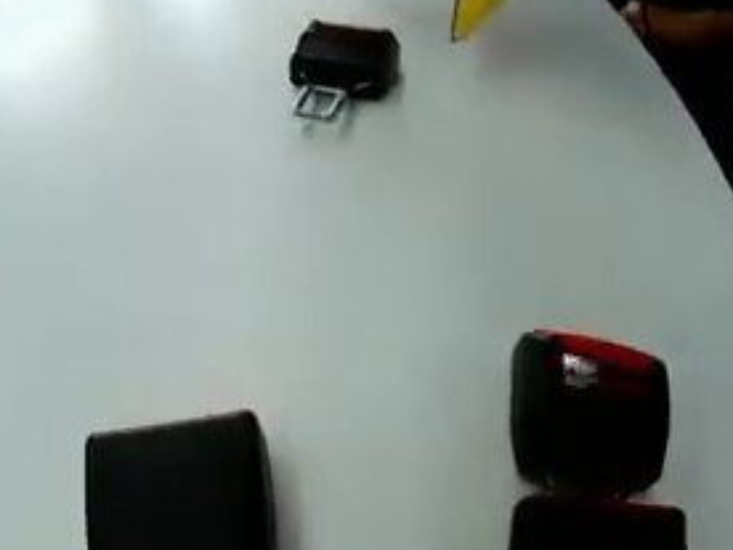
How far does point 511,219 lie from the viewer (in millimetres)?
238

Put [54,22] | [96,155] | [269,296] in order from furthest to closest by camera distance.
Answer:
[54,22], [96,155], [269,296]

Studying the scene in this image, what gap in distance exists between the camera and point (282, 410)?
0.18m

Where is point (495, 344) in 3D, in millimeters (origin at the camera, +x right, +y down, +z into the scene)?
(46, 22, 199)

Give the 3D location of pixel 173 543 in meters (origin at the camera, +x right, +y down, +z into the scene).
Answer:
(-0.047, 0.065, 0.121)

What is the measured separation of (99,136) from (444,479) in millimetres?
230

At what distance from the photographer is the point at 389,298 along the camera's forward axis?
0.21 meters

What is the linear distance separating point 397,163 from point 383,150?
0.01m

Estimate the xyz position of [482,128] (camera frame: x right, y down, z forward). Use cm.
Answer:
(6.0, -7.5, 27.6)

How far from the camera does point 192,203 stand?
0.764 ft

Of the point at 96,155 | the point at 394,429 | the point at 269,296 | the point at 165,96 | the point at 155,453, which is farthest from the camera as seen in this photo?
the point at 165,96

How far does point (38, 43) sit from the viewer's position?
34.5 cm

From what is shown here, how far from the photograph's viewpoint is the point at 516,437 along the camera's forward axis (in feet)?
0.54

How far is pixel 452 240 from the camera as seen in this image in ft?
0.74

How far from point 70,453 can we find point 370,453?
10.0 centimetres

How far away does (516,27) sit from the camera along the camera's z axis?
35.9 centimetres

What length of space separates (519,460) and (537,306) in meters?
0.07

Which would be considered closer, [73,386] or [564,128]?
[73,386]

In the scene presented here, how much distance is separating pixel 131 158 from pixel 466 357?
0.578 ft

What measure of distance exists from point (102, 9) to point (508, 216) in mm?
336

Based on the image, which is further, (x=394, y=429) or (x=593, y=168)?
(x=593, y=168)

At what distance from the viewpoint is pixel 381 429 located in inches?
6.91

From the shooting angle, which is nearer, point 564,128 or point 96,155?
point 96,155
